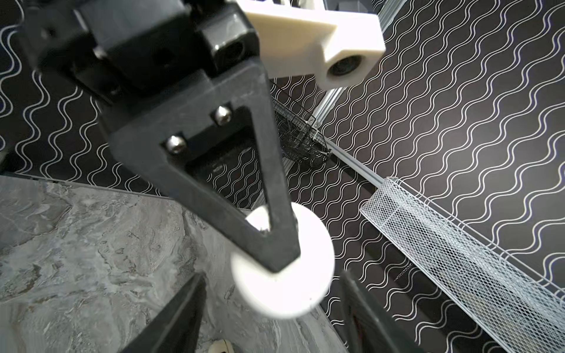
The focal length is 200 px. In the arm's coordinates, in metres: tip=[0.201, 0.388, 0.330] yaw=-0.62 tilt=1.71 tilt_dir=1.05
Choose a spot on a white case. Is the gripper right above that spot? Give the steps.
White case: pixel (308, 275)
Going straight down, the gripper lands at: (269, 283)
Offset right in the picture ≈ 0.008 m
Offset up in the picture ≈ -0.005 m (as if seen from straight overhead; perspective puts the point's pixel above the landing spot)
Picture right, in the arm's axes = (cos(yaw), sin(yaw)) = (cos(-0.62), sin(-0.62)) = (0.814, -0.581)
Picture up, in the arm's axes = (-sin(yaw), cos(yaw)) = (0.581, 0.814)
Move = offset right × picture right + offset up × picture up = 0.008 × (0.814, -0.581) + (-0.005) × (0.581, 0.814) = (0.004, -0.009) m
Goal = tip + move = (0.201, 0.388) + (0.004, -0.009) = (0.205, 0.379) m
Distance to move = √(0.004² + (-0.009)²) = 0.010 m
Lined up (within 0.02 m)? 0.010 < 0.02, so yes
